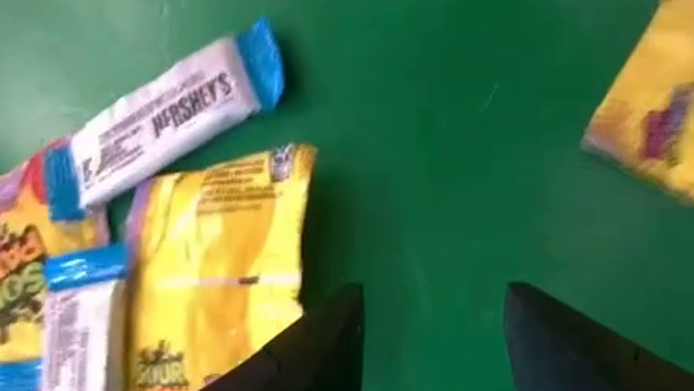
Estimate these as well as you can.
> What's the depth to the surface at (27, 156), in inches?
8.1 in.
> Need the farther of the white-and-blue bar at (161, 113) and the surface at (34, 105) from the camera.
The surface at (34, 105).
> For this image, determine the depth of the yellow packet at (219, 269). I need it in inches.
5.6 in.
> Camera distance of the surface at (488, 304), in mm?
120 mm.
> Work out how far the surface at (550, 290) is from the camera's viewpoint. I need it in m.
0.115 m.
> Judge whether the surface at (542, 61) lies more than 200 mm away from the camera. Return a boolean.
False
